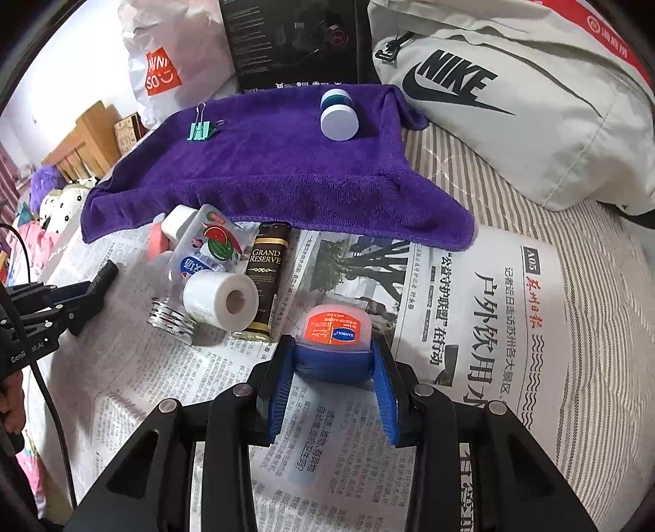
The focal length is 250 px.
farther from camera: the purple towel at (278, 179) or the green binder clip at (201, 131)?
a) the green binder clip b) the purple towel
a
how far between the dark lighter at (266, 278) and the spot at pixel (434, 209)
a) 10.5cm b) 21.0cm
a
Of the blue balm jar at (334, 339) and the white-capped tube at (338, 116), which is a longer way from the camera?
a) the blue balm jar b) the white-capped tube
b
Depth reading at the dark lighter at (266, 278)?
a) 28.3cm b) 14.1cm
b
